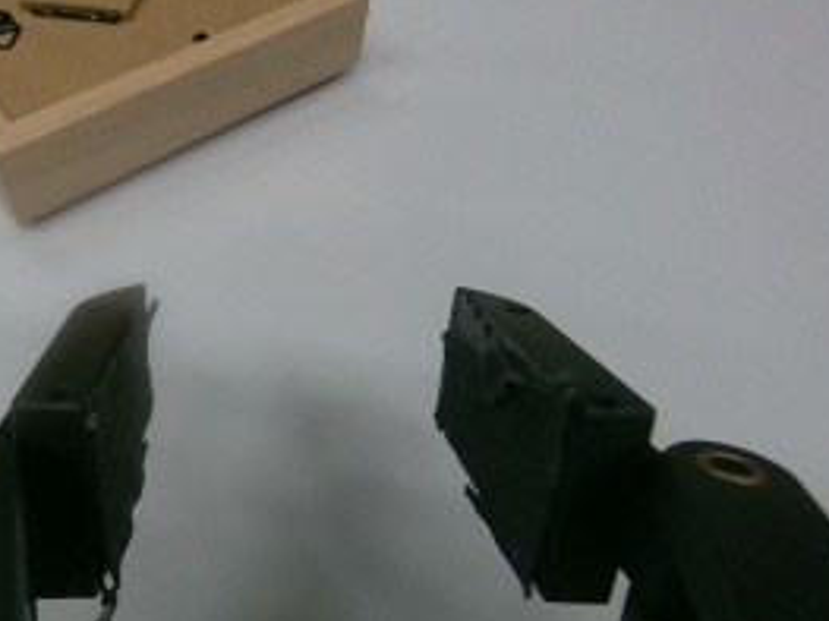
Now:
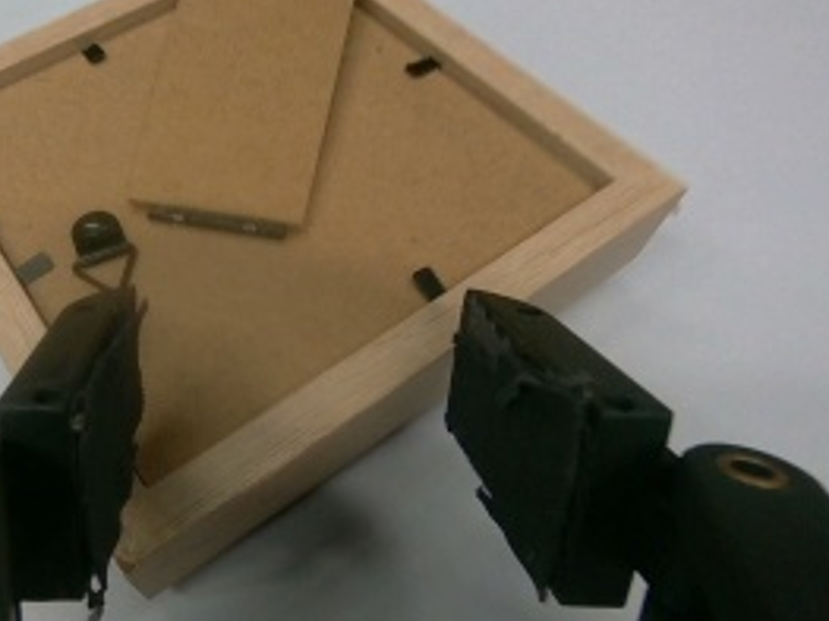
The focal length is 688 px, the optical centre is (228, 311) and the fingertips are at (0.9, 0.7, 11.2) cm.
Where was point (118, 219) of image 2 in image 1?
[11, 13]
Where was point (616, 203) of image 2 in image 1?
out of view
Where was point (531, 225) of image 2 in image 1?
[269, 10]
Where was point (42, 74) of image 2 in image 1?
out of view
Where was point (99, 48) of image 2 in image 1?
out of view
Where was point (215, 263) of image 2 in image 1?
[72, 33]
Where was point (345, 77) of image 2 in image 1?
out of view
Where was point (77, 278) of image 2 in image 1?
out of view
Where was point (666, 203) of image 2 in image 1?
out of view
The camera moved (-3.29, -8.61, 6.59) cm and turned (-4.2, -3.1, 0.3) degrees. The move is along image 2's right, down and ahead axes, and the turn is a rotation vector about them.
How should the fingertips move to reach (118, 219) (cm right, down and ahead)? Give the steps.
In image 1: (11, 13)
Lens distortion: small
Without the rotation = (11, 13) rotated by (4.2, 3.1, -0.3) degrees = (43, -43)
Parallax in y = -43 - 219 = -262 px
Pixels from centre = -43 - 311 = -354 px
Depth = (focal length * move down - pixels from centre * move ahead) / parallax = (688 * (-8.61) - (-354) * 6.59) / (-262) = (-5923.68 - (-2332.86)) / (-262) = -3590.82 / (-262) = 13.7 cm
Right of the camera = (x - centre x) * depth / focal length = (118 - 228) * 13.7 / 688 = -2.2 cm
Down from the camera = (y - centre y) * depth / focal length = (219 - 311) * 13.7 / 688 = -1.8 cm
Offset = (right, down, depth) - fingertips = (-2.2, -1.8, 13.7) - (0.9, 0.7, 11.2) = (-3.1, -2.5, 2.5) cm
Would the fingertips close on that exact spot? no
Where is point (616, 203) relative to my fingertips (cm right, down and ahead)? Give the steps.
In image 1: out of view, so can't triangulate
Depth: about 12.4 cm
Right of the camera = (x - centre x) * depth / focal length = (616 - 228) * 12.4 / 688 = 7.0 cm
Down from the camera = (y - centre y) * depth / focal length = (203 - 311) * 12.4 / 688 = -1.9 cm
Offset = (right, down, depth) - fingertips = (7.0, -1.9, 12.4) - (0.9, 0.7, 11.2) = (6.1, -2.6, 1.2) cm
Would the fingertips close on that exact spot? no
